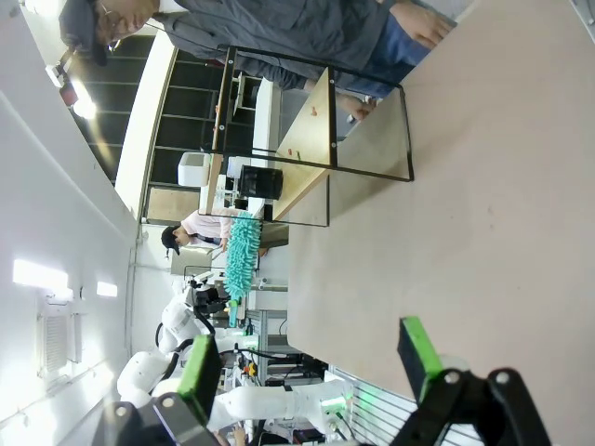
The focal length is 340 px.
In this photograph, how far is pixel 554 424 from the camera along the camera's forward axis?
241 mm

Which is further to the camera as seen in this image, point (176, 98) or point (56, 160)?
point (176, 98)

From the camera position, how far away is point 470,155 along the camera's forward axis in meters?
0.430

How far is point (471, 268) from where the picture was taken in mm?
418

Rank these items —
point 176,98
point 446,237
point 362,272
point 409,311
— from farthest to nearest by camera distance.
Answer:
point 176,98 > point 362,272 > point 409,311 > point 446,237

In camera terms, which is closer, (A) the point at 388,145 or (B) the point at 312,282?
(A) the point at 388,145

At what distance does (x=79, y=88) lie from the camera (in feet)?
15.591

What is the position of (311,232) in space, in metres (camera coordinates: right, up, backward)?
(0.045, -0.009, -1.075)

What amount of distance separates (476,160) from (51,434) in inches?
139.14

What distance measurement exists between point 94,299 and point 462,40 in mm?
4362

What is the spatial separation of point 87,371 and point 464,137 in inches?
166.38

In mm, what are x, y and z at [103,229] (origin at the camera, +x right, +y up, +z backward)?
(-2565, 13, -3923)

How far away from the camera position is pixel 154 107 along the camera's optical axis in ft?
18.201

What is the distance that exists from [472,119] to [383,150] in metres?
0.261

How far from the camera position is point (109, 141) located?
5194mm

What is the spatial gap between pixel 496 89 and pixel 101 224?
14.649 feet

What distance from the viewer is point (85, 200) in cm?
324.7

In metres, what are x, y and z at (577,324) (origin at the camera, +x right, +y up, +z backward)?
(0.287, -0.097, -0.247)

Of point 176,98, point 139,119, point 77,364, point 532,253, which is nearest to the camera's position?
point 532,253

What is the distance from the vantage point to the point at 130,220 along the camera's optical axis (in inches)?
204.06

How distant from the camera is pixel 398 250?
0.600 metres

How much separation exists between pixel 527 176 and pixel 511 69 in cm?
14.9

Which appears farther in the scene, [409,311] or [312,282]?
[312,282]
